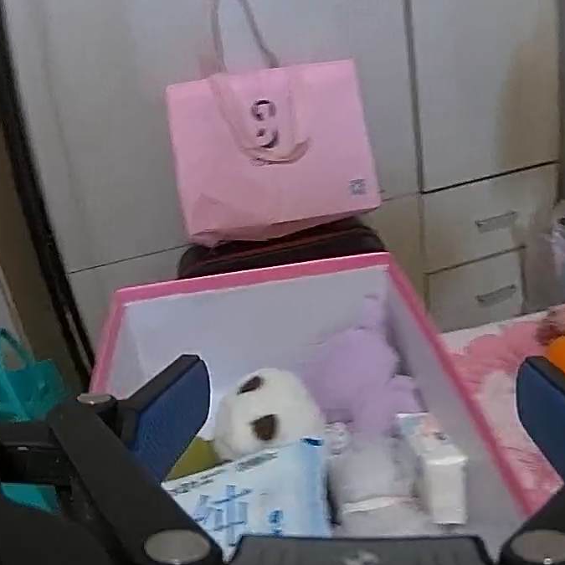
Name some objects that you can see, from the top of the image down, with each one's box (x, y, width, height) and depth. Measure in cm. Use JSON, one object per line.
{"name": "pink storage box", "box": [92, 254, 431, 298], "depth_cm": 45.7}
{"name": "purple plush toy", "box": [300, 295, 123, 144], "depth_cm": 42.7}
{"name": "panda plush toy", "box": [213, 368, 113, 93], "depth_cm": 37.1}
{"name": "white small box", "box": [397, 413, 71, 112], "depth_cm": 32.2}
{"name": "blue white packet", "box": [162, 439, 169, 120], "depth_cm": 31.1}

